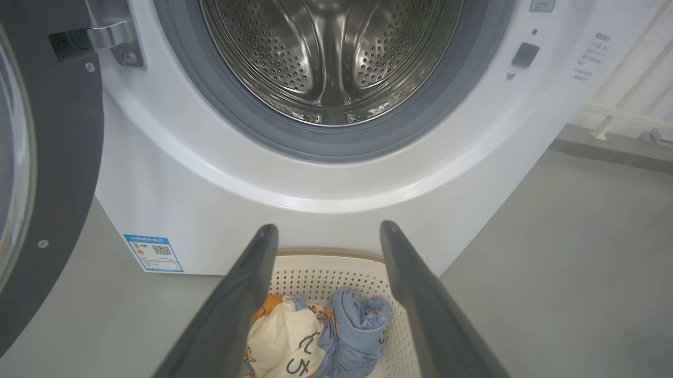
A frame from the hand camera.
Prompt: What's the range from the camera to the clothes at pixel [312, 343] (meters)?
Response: roughly 0.351 m

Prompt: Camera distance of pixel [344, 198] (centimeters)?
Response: roughly 37.2 cm

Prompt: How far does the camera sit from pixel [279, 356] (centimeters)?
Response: roughly 34.6 cm

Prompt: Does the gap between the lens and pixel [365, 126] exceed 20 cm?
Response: yes

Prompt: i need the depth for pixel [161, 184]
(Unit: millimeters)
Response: roughly 313 mm

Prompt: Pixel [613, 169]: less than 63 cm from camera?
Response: no

